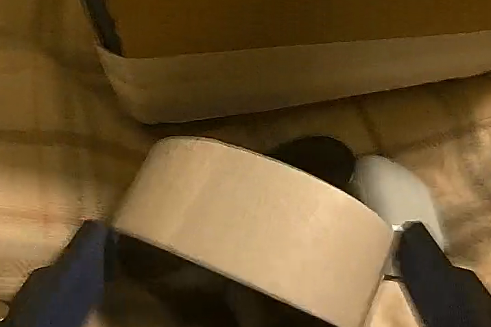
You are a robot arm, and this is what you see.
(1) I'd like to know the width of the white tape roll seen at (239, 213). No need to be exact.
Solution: Around 0.03 m.
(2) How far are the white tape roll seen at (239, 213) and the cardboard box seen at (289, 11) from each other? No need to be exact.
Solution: Around 0.05 m.
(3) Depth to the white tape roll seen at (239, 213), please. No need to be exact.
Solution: Around 0.09 m.
